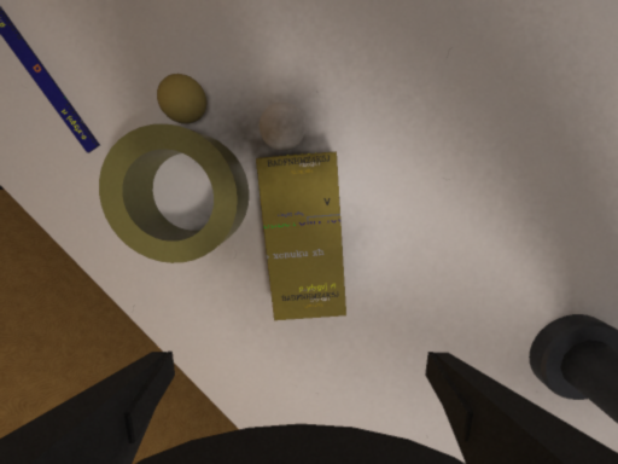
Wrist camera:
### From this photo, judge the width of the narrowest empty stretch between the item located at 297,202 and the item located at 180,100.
about 63 mm

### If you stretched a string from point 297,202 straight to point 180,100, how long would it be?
about 125 mm

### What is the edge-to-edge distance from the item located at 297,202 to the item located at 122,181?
about 17 mm

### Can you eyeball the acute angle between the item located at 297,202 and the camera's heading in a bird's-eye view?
about 8°

